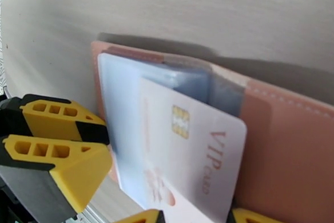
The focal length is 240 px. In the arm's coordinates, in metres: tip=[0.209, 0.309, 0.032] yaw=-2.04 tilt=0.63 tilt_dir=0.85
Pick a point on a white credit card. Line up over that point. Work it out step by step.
White credit card: pixel (200, 164)
Spot straight below the gripper: (209, 216)
Offset right in the image ≈ -0.004 m
Offset up in the image ≈ 0.025 m
Image right, in the arm's axes = (cos(yaw), sin(yaw)) = (cos(-2.04), sin(-2.04)) = (-0.452, -0.892)
Image up, in the arm's axes = (-sin(yaw), cos(yaw)) = (0.892, -0.452)
Move = offset right × image right + offset up × image up = -0.004 × (-0.452, -0.892) + 0.025 × (0.892, -0.452) = (0.024, -0.008) m
New position = tip + move = (0.209, 0.309) + (0.024, -0.008) = (0.233, 0.301) m
Distance to move = √(0.024² + (-0.008)²) = 0.025 m
Lined up before the move (within 0.02 m)? 0.025 ≥ 0.02, so no
